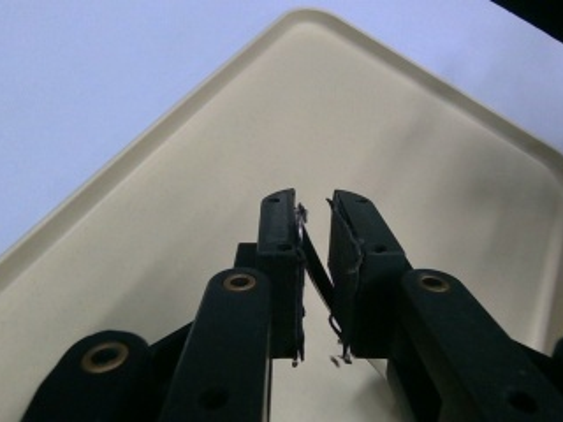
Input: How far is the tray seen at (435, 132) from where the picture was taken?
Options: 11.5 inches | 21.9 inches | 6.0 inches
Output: 11.5 inches
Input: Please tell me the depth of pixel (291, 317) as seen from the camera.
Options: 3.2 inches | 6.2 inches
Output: 3.2 inches
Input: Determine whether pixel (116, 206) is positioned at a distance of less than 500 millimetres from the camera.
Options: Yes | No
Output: Yes
